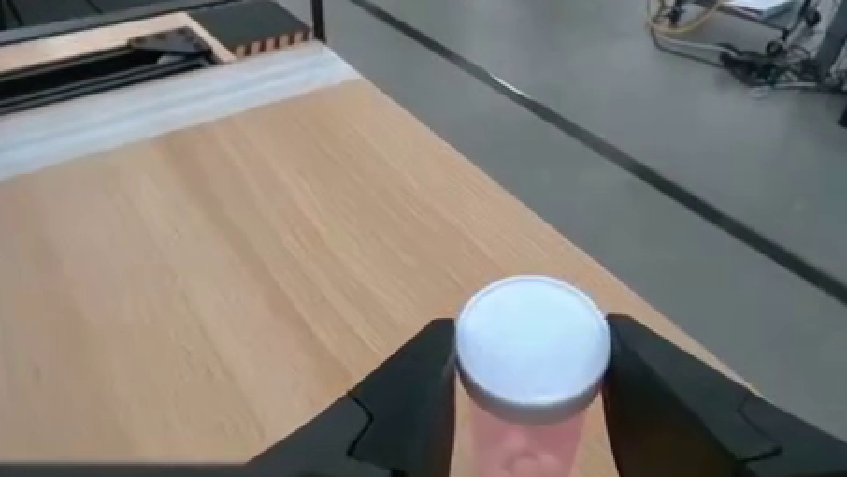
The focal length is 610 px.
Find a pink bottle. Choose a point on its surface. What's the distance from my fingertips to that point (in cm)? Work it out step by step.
Where the fingertips would meet: pixel (526, 345), depth ≈ 10.9 cm
Pink bottle: pixel (531, 330), depth ≈ 10.5 cm
Ahead = object depth - fingertip depth = 10.5 - 10.9 = -0.4 cm
Right of the fingertips ≈ 0.1 cm
Down from the fingertips ≈ -0.3 cm
Straight-line distance = √(ahead² + right² + down²) = √((-0.4)² + 0.1² + (-0.3)²) = 0.5 cm
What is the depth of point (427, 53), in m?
2.633
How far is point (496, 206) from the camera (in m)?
0.238
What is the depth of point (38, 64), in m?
0.554
